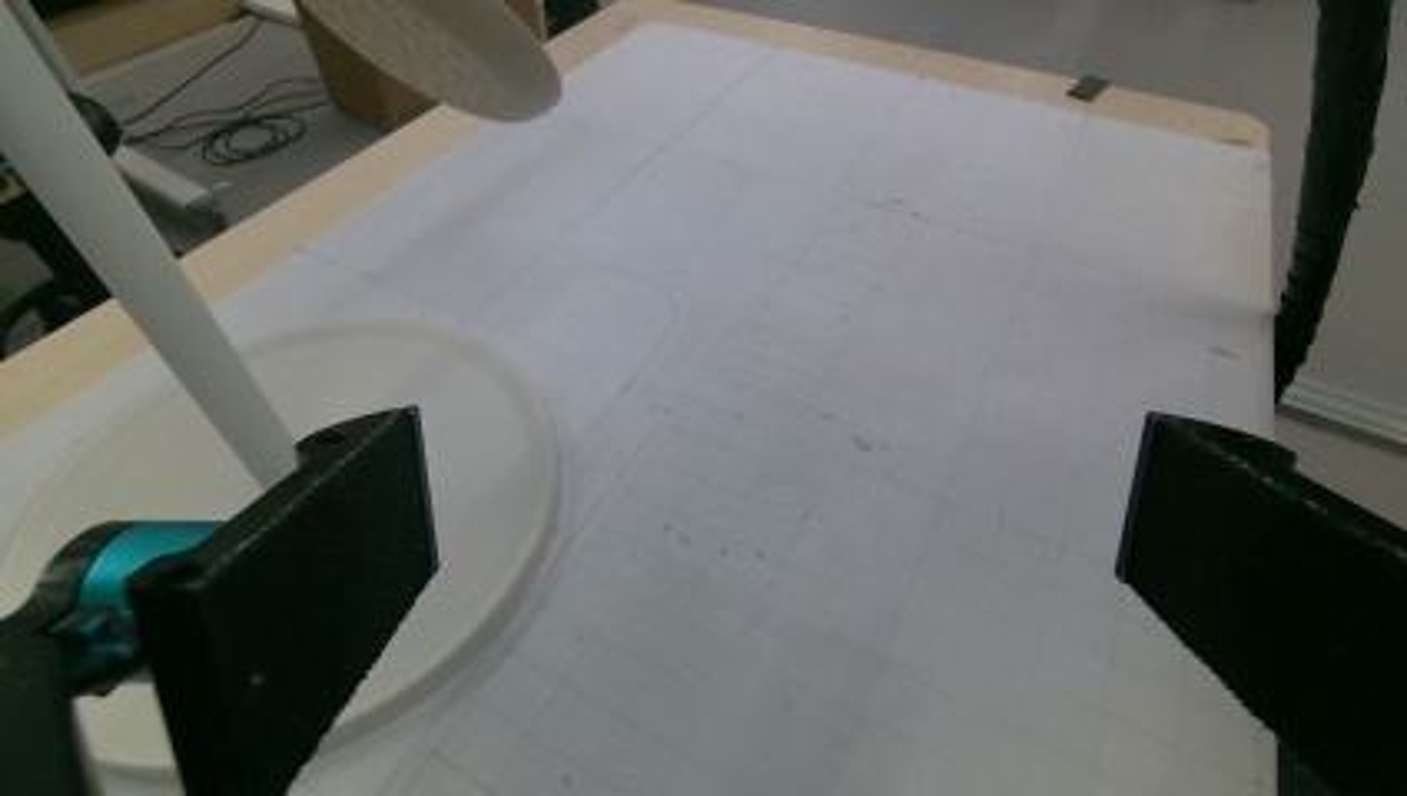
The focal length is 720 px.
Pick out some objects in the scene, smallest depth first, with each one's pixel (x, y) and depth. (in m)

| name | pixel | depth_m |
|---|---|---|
| white round stand | [489, 439] | 0.308 |
| cardboard box | [353, 81] | 1.710 |
| black cable | [263, 124] | 1.773 |

